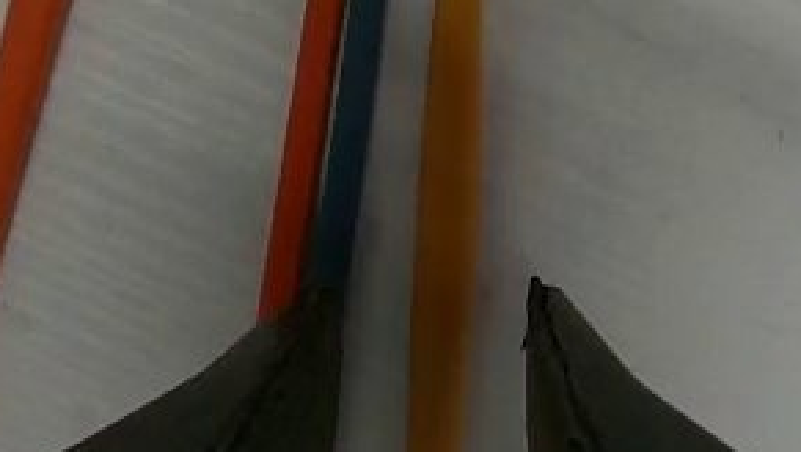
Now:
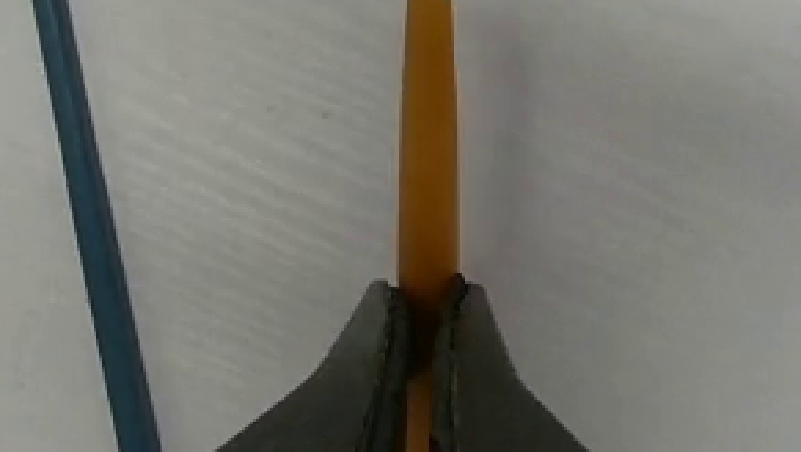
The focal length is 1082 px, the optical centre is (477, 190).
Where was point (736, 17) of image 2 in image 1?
out of view
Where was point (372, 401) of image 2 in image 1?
on the gripper
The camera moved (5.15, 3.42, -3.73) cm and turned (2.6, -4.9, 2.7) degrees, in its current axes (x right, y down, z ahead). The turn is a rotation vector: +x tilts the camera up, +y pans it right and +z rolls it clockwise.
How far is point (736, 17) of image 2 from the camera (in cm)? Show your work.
Match in image 1: out of view, so can't triangulate
Depth ≈ 18.6 cm
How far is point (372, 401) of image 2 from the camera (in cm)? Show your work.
Match in image 1: it moves with the camera, so can't triangulate
Depth ≈ 10.0 cm
